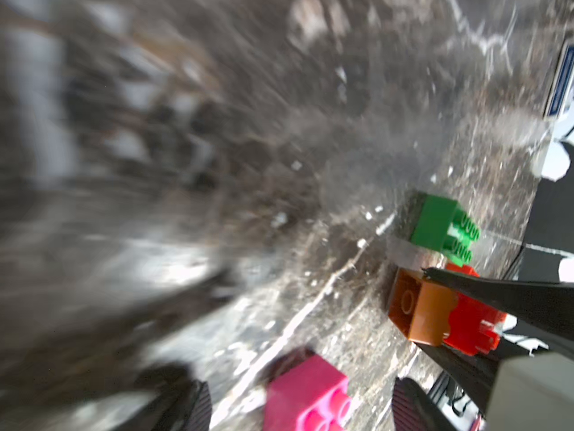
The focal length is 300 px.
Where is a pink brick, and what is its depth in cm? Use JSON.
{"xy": [306, 399], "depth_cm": 12.0}
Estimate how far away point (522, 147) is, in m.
0.377
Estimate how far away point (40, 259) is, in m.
0.061
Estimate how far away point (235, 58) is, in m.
0.079
